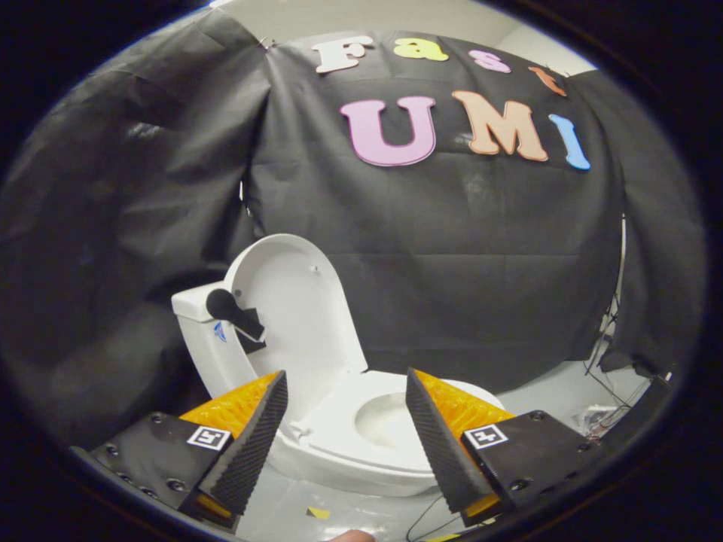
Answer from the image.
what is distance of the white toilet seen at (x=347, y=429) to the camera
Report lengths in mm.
364 mm
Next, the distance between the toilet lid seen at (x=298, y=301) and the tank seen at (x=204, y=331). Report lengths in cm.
20.6 cm
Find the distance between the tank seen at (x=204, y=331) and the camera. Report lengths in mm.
305 mm
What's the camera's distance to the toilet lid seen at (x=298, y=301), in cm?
47.7 cm
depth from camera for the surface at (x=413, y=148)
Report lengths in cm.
64.1 cm
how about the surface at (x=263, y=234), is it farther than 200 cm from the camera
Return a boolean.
false
